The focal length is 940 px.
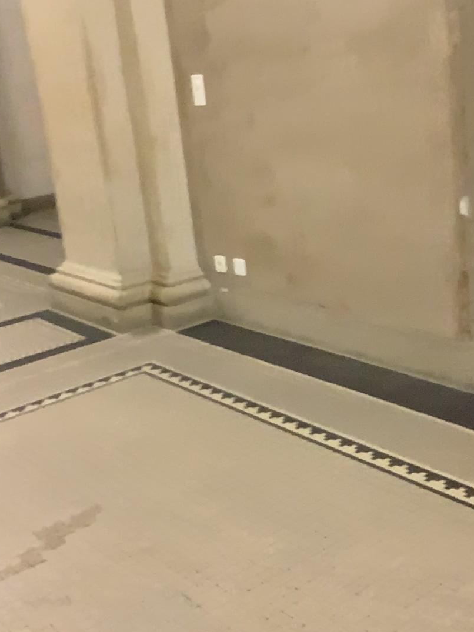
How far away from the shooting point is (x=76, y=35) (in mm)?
4689

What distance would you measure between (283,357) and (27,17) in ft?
7.25

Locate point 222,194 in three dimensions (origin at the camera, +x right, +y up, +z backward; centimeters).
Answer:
(-7, 59, -455)

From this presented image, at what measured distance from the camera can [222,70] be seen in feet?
14.1

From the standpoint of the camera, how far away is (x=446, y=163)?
3359 mm

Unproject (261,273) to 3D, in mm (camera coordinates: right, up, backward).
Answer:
(118, 202, -4481)

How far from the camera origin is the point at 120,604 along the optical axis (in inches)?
97.4

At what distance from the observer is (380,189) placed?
367 cm

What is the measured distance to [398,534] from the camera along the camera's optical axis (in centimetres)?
265

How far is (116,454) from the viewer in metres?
3.39

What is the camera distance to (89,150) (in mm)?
4847

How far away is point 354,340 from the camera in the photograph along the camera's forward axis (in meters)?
4.04

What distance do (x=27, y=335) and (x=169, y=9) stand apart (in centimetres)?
176

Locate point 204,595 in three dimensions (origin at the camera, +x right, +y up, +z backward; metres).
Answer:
(-0.08, -0.72, -2.47)

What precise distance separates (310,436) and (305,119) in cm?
137
